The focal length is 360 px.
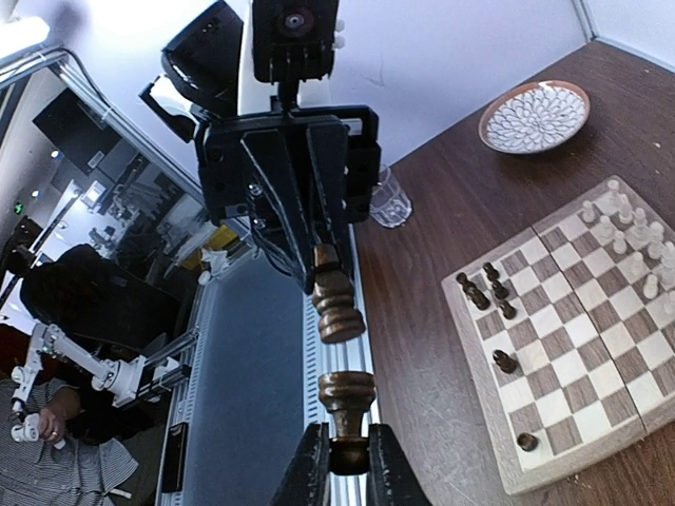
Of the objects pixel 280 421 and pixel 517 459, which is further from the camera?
pixel 280 421

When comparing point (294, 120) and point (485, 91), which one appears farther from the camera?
point (485, 91)

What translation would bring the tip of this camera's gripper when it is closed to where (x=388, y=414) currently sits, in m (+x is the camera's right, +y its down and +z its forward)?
(0.057, 0.155, 0.329)

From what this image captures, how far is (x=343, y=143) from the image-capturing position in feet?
0.520

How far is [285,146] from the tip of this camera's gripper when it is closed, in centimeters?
12.2

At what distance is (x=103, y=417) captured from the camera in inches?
34.40

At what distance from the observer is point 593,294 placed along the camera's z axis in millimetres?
315

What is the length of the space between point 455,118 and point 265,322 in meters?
0.617

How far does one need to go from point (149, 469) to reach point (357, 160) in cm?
93.1

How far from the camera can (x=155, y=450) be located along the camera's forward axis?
72.5cm

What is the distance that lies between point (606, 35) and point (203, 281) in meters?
1.274

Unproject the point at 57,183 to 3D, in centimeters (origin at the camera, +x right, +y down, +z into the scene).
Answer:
(-345.4, -80.4, 333.3)

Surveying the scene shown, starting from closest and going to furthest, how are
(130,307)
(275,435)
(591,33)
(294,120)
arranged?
(294,120)
(275,435)
(591,33)
(130,307)

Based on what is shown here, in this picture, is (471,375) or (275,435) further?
(275,435)

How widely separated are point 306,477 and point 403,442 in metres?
0.375

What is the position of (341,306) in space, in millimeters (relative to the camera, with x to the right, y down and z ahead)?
(-1, 19, 121)

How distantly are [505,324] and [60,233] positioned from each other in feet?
13.576

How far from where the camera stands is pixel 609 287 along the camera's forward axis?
1.005 ft

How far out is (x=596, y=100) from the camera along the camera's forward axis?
0.484 metres

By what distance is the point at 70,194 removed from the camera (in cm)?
306.2

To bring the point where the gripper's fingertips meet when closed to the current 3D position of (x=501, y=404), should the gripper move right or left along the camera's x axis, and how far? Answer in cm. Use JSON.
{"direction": "right", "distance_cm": 16.0}

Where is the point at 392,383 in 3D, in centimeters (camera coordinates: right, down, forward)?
(6.6, 17.5, 44.8)

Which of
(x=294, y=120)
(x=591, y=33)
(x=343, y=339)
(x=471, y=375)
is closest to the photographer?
(x=343, y=339)

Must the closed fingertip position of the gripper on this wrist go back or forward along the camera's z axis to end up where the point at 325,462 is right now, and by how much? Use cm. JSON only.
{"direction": "back", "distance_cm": 2.0}

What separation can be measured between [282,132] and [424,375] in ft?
1.198

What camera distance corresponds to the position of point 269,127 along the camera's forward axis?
0.159 meters

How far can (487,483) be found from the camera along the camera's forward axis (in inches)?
11.54
